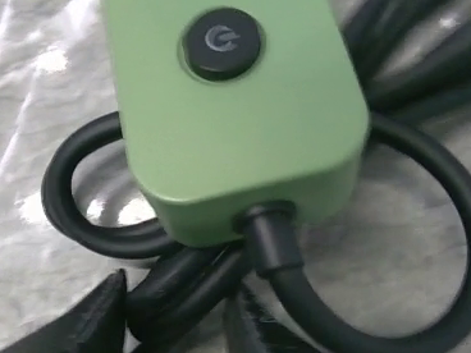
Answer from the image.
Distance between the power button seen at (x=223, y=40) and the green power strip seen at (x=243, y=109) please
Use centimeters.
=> The 3D distance between the power button seen at (x=223, y=40) and the green power strip seen at (x=243, y=109) comes to 1.5cm.
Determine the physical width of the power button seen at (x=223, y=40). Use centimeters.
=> A grasp on the power button seen at (x=223, y=40) requires a jaw opening of about 1.7cm.
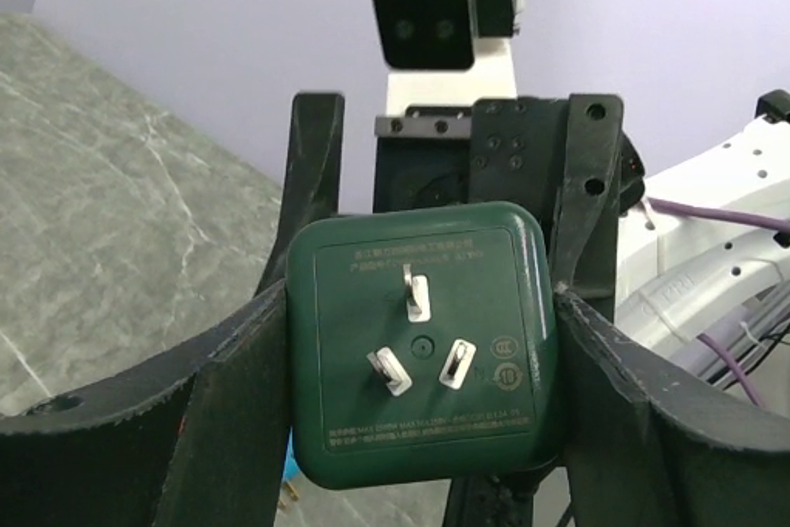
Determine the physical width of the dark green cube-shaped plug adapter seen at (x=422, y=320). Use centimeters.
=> A grasp on the dark green cube-shaped plug adapter seen at (x=422, y=320) requires a jaw opening of about 5.4cm.
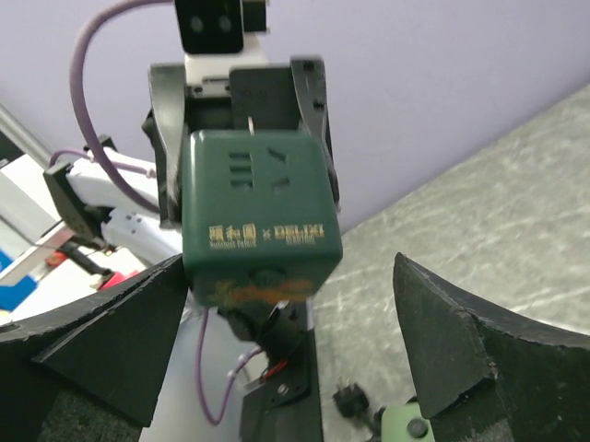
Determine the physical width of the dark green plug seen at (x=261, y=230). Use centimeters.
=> A grasp on the dark green plug seen at (x=261, y=230) requires a jaw opening of about 5.5cm.
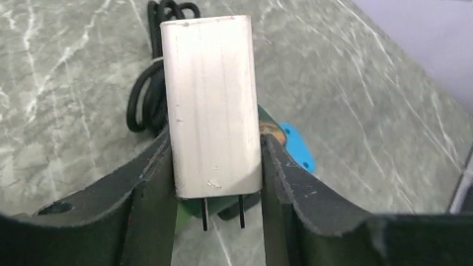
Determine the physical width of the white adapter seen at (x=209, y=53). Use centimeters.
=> A grasp on the white adapter seen at (x=209, y=53) requires a jaw opening of about 2.7cm.
